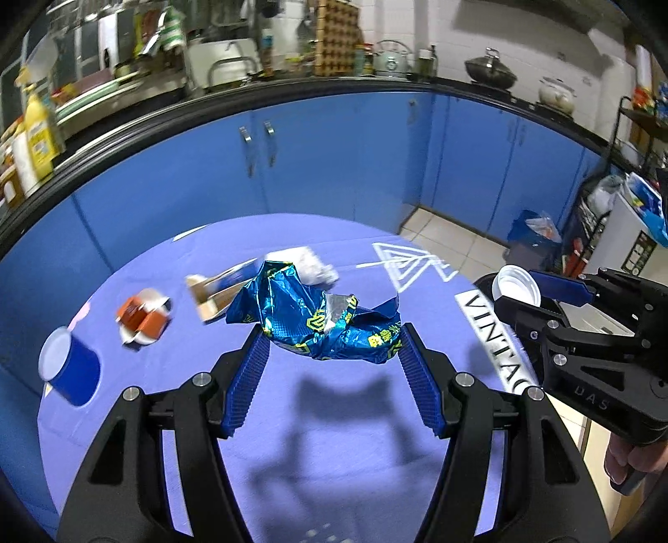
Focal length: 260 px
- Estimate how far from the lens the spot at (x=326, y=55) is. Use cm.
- 86.1 centimetres.
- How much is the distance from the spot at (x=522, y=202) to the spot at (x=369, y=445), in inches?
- 54.3 inches.
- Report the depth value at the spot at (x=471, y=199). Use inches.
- 49.2 inches.
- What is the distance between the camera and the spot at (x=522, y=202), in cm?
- 103.3 centimetres.
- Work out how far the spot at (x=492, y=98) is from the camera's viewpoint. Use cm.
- 86.9 centimetres.
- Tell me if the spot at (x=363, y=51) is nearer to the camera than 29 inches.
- No.
